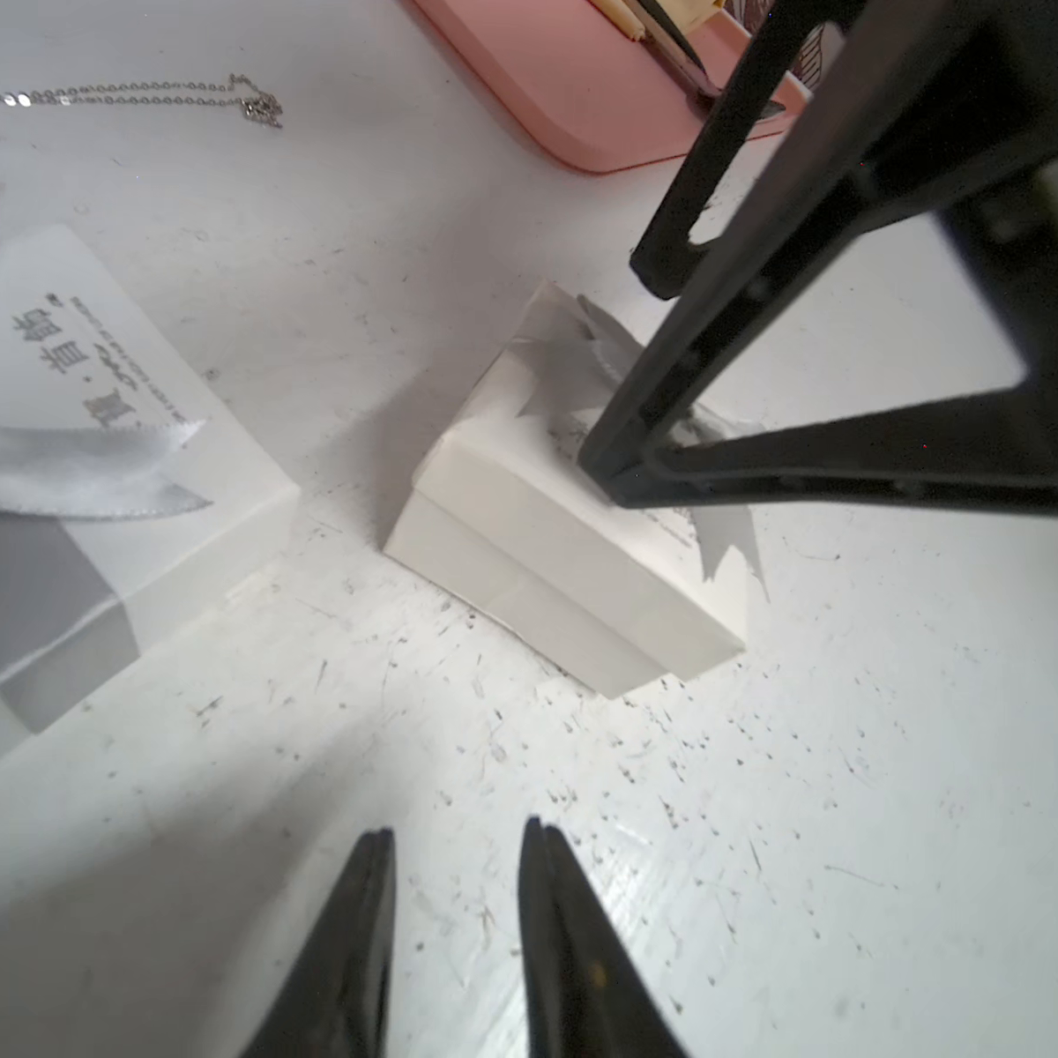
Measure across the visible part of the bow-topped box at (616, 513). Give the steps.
Actual size: about 6.9 cm
Edges: (460, 409), (745, 598)
Size in the image = sqrt((745 - 460)^2 + (598 - 409)^2) = 342 px
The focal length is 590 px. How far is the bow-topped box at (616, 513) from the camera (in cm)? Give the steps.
Distance from the camera = focal length * actual size / size in the image = 590 * 6.9 / 342 = 11.9 cm
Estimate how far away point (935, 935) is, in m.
0.165
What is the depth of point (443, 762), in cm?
13.8
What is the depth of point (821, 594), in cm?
21.0
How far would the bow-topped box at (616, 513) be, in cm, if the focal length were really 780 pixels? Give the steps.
Distance from the camera = focal length * actual size / size in the image = 780 * 6.9 / 342 = 15.7 cm
